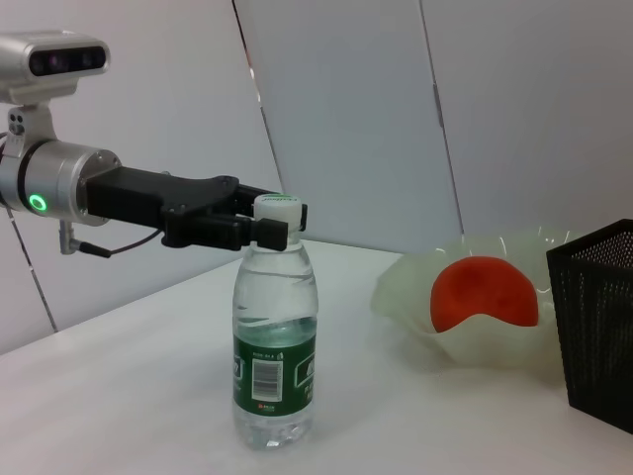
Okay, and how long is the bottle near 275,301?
7.2 in
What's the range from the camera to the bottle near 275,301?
15.6 in
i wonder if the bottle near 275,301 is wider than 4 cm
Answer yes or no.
yes
